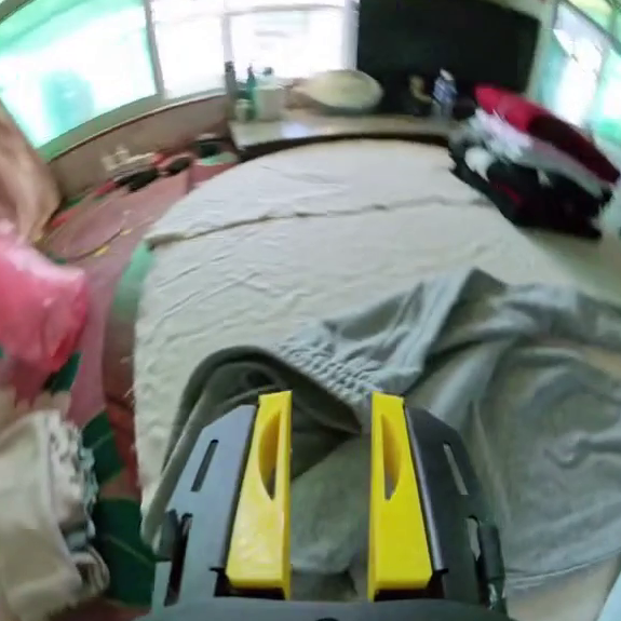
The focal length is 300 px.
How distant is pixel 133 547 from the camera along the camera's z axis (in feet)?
0.875

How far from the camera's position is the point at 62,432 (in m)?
0.335

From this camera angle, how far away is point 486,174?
63.1cm

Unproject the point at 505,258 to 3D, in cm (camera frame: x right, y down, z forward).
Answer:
(34.2, -11.2, 48.5)

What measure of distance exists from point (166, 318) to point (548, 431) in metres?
0.502

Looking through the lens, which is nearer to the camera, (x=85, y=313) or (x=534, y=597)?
(x=534, y=597)

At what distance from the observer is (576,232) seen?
57.1 centimetres

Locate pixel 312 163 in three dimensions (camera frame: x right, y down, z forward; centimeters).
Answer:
(0.1, -39.8, 79.7)

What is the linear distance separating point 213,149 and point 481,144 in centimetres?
102.9

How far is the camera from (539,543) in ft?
0.558

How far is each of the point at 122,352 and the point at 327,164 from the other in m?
0.665

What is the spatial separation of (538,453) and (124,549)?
0.511m

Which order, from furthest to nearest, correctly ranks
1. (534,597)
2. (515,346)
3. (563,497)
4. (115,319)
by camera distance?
1. (115,319)
2. (515,346)
3. (563,497)
4. (534,597)

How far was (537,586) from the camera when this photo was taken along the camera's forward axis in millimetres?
143

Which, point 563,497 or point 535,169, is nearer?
point 563,497

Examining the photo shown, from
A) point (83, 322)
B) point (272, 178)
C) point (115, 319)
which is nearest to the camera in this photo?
point (115, 319)

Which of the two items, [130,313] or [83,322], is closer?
[130,313]

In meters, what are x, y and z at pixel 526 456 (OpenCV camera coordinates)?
(0.216, 0.131, 0.228)

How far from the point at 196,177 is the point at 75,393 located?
2.766 ft

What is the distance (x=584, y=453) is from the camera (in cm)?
22.3

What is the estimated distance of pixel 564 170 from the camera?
489mm

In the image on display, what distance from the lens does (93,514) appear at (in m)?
0.296

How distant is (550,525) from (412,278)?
0.363m
